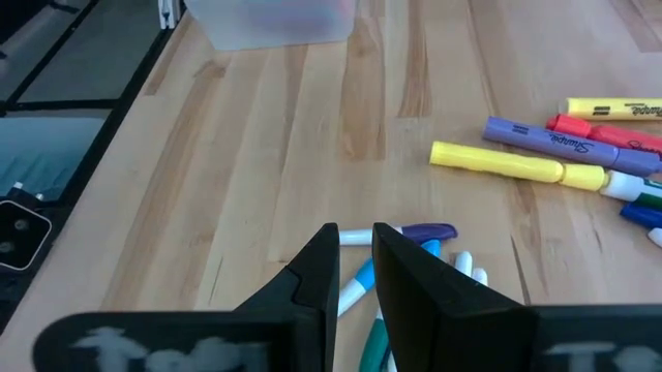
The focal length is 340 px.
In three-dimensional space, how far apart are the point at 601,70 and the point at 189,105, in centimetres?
about 40.1cm
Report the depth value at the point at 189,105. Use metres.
about 0.353m
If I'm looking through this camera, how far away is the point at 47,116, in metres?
about 1.653m
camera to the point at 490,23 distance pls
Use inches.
about 14.5in
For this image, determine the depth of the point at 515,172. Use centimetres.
about 25.1cm
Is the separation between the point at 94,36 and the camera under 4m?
yes
